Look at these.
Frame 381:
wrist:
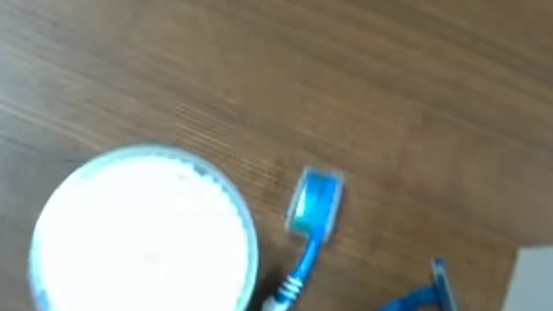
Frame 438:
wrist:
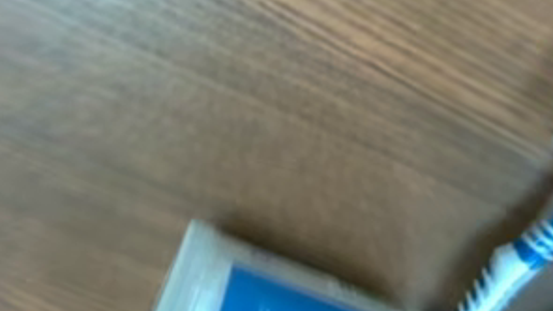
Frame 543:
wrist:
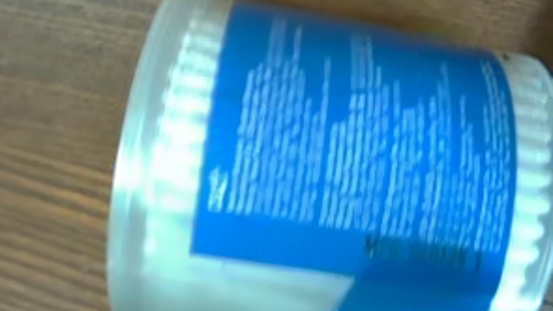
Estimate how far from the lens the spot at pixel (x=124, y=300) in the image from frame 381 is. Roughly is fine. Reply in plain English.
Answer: The camera depth at the spot at pixel (x=124, y=300) in the image from frame 381 is 22 cm.
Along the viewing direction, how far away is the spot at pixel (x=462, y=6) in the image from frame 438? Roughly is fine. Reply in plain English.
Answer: From the lens, the spot at pixel (x=462, y=6) in the image from frame 438 is about 18 cm away.
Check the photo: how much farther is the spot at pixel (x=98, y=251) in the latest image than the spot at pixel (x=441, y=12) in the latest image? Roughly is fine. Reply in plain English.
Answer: The additional distance from the camera to the spot at pixel (x=98, y=251) in the latest image, beyond the spot at pixel (x=441, y=12) in the latest image, is 5 cm.
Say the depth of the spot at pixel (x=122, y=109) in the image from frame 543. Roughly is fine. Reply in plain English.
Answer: The distance between the lens and the spot at pixel (x=122, y=109) in the image from frame 543 is 19 cm.
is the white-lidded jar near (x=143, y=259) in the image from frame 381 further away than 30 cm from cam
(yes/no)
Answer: No.
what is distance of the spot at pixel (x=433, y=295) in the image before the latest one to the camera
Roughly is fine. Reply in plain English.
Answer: The distance from the camera to the spot at pixel (x=433, y=295) in the image before the latest one is 21 cm.
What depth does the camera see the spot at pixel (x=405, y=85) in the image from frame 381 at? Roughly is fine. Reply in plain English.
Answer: In camera coordinates, the spot at pixel (x=405, y=85) in the image from frame 381 has a depth of 35 cm.
